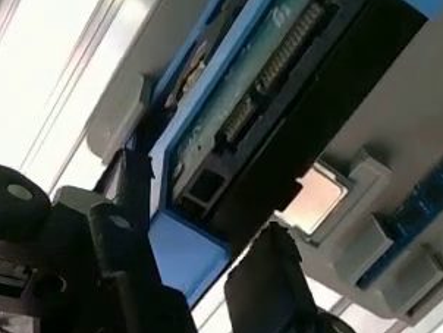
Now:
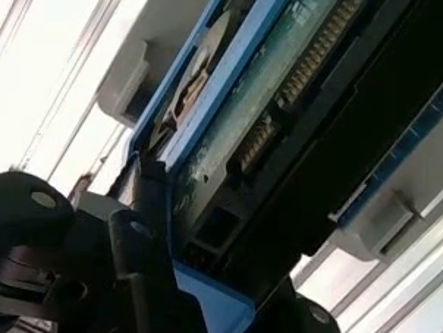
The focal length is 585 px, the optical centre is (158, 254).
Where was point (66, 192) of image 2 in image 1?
hidden
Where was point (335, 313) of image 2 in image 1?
out of view
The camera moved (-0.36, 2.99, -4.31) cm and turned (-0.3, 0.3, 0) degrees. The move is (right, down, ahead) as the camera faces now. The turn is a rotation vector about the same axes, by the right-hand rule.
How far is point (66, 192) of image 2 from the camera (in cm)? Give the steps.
Same point in image 1: hidden, so can't triangulate
Depth by eye ≈ 37.2 cm
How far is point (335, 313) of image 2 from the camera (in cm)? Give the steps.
Same point in image 1: out of view, so can't triangulate
Depth by eye ≈ 42.0 cm
